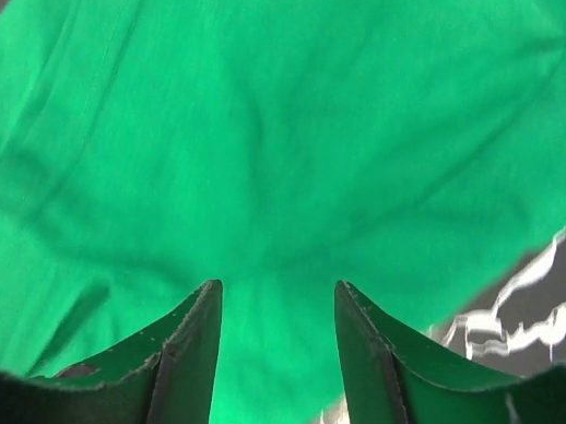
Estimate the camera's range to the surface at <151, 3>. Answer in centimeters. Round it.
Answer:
17 centimeters
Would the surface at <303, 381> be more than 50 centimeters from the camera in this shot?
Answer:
no
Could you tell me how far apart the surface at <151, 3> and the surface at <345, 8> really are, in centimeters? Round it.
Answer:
8 centimeters
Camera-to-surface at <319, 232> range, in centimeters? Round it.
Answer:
18 centimeters
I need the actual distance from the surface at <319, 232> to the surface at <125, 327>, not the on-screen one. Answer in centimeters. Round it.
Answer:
10 centimeters
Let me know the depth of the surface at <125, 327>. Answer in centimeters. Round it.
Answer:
19 centimeters
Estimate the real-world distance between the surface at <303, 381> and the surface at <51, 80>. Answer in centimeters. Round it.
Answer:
17 centimeters
